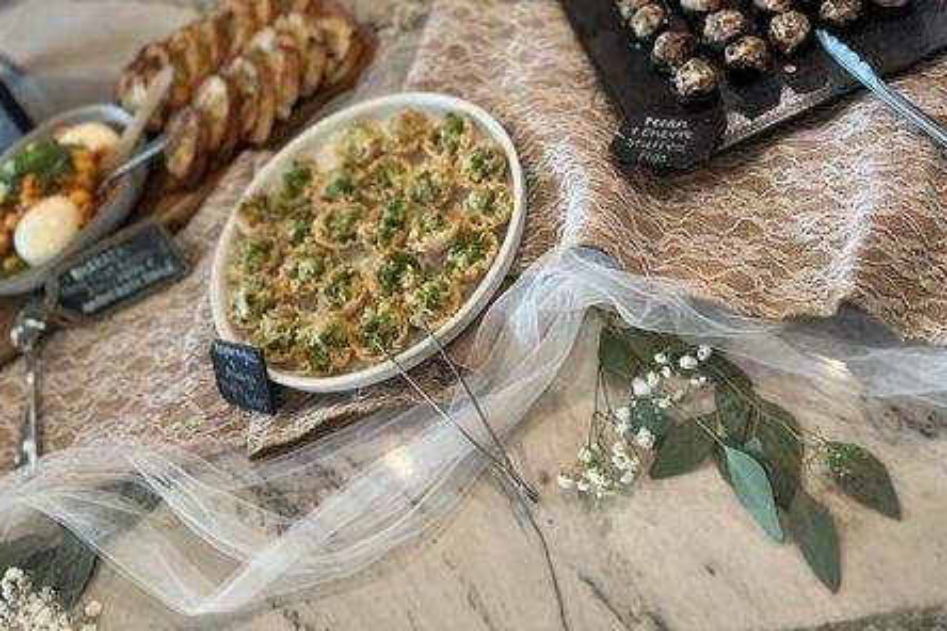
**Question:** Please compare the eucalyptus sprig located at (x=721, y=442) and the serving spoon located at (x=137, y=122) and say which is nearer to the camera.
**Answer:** The eucalyptus sprig.

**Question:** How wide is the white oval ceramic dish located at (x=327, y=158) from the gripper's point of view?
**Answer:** About 0.31 meters.

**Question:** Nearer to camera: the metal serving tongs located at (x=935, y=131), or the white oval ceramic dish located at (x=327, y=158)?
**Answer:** The metal serving tongs.

